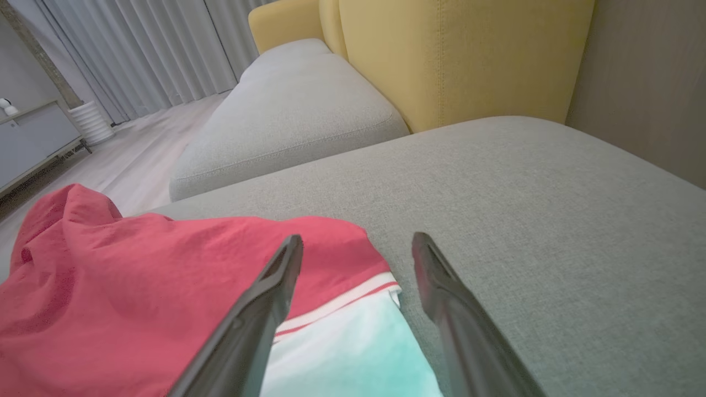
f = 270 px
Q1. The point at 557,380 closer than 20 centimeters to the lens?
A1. Yes.

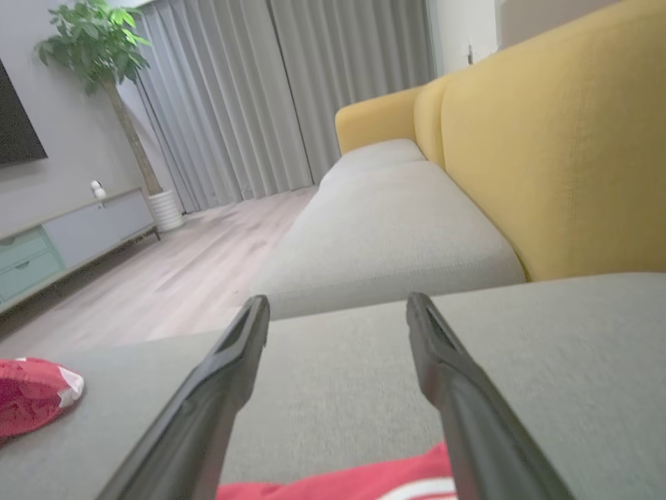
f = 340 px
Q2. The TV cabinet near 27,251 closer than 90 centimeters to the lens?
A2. No.

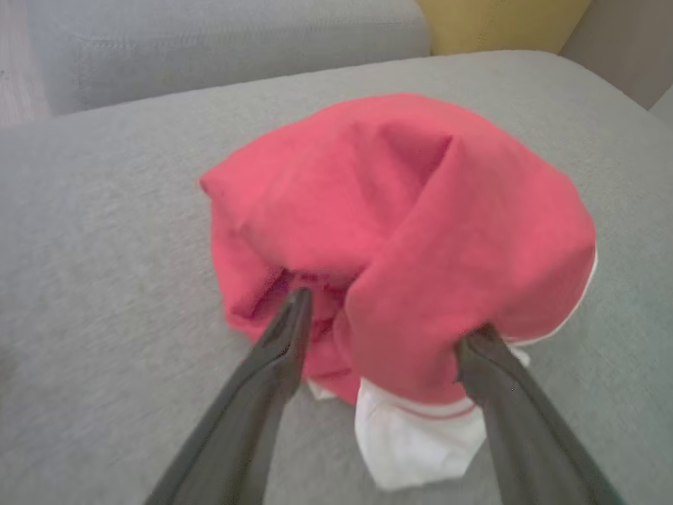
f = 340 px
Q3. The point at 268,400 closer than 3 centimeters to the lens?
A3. No.

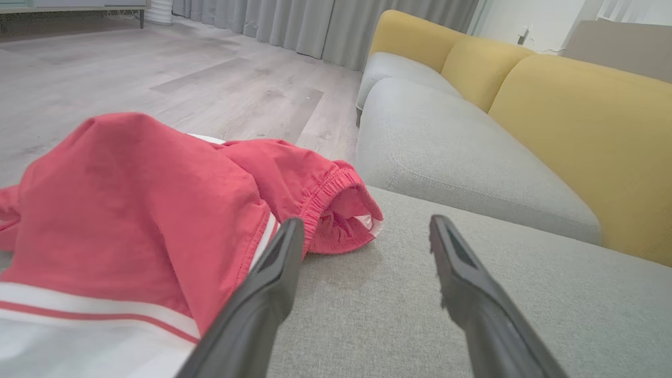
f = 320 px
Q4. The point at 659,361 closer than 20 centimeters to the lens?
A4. No.

